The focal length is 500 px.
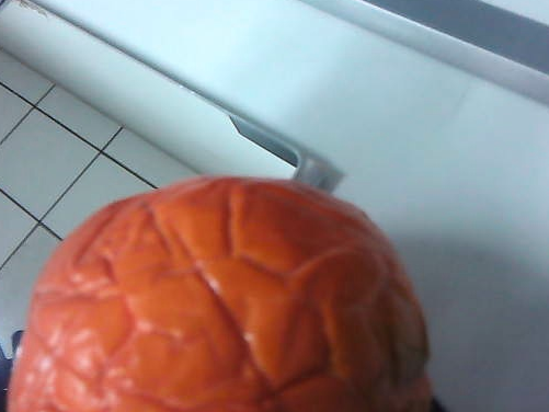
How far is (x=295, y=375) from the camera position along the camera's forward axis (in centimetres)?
6.4

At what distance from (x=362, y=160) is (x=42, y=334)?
10.2 cm

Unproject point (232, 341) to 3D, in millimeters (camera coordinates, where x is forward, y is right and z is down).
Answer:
(65, -5, 17)

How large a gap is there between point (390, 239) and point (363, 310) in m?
0.069

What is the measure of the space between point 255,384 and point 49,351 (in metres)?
0.030

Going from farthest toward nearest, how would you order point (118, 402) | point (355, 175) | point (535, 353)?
point (355, 175), point (535, 353), point (118, 402)

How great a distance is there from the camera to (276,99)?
6.51 inches

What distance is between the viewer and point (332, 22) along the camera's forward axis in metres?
0.173

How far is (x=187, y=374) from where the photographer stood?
0.208 feet

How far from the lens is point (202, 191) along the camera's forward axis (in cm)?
8.3

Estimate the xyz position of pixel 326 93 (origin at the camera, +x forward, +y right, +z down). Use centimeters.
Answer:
(16.2, 1.7, -3.7)

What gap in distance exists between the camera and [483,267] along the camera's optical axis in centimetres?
12.9

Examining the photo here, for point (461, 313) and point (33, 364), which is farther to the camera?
point (461, 313)

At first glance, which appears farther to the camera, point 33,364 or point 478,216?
point 478,216

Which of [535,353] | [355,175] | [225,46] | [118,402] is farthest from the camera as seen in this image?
[225,46]

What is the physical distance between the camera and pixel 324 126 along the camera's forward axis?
0.515 feet

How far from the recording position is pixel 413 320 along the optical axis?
8.2 centimetres

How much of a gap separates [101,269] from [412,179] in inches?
3.78

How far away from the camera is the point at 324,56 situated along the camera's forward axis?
0.168 m

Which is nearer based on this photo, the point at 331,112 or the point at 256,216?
the point at 256,216

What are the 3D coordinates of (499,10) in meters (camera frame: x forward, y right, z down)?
(0.154, 0.070, -0.061)

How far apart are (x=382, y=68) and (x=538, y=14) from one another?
0.165ft

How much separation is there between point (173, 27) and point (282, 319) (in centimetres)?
15.2
